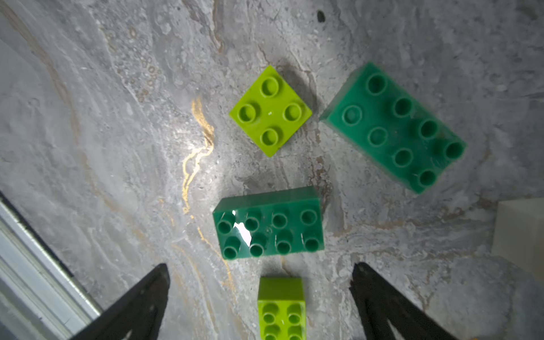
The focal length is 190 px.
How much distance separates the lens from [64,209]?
0.455ft

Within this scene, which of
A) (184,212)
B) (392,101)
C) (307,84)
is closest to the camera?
(392,101)

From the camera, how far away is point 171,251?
14.0 cm

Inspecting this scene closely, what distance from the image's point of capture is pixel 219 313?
151mm

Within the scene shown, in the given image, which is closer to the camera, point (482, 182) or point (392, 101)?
point (392, 101)

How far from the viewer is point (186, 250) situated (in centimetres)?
13.9

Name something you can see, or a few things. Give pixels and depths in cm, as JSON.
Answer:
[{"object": "lime brick", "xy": [281, 306], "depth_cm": 12.2}, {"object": "dark-green brick", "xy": [269, 223], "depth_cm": 10.7}]

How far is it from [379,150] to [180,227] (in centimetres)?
13.2

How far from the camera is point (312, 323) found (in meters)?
0.147

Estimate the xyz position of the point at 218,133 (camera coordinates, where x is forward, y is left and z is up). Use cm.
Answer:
(11.8, 2.8, 1.9)

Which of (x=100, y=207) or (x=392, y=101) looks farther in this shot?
(x=100, y=207)

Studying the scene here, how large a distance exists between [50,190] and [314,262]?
0.637 ft

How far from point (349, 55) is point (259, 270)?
0.140 metres

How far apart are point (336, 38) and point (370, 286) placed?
0.115m

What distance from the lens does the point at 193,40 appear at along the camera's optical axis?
0.107m

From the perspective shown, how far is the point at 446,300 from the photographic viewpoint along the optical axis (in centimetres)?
13.4

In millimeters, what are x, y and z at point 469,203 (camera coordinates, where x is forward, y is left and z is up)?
(117, -127, -22)

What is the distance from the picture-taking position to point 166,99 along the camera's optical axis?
4.54 inches
